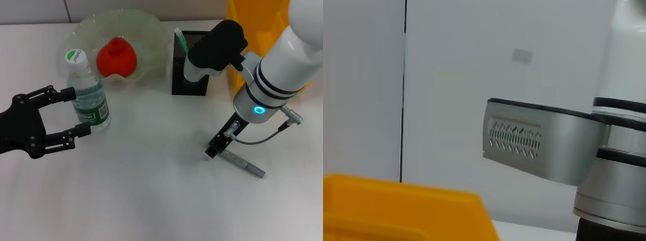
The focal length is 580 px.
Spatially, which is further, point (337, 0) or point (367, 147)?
point (367, 147)

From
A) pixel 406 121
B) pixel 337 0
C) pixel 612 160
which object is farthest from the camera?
pixel 406 121

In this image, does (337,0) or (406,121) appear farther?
(406,121)

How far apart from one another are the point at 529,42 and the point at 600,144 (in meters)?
0.502

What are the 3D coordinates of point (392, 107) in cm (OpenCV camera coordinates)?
(-14.7, -2.1, 91.8)

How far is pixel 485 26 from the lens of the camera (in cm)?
90.9

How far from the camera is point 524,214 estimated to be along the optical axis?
936 mm

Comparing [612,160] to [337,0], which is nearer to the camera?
[612,160]

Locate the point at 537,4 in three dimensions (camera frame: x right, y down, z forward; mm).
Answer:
(80, -176, 888)

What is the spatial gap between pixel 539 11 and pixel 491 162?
24.7 cm

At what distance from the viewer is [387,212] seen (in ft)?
2.050

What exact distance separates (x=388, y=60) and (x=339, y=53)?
144 millimetres

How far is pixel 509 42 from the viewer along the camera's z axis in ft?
2.970

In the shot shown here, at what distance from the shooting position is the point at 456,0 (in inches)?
35.91

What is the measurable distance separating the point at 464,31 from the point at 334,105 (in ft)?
0.859

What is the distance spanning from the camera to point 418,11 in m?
0.927

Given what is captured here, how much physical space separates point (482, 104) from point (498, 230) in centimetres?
19.7

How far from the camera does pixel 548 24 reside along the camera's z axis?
889mm

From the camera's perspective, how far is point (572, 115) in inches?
15.53

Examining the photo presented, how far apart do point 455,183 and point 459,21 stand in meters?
0.264

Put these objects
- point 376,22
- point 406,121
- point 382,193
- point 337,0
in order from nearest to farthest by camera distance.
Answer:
point 382,193 → point 337,0 → point 376,22 → point 406,121

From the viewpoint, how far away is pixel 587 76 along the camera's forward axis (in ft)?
2.916

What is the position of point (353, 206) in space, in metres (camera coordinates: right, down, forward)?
(-0.144, 0.095, 0.636)
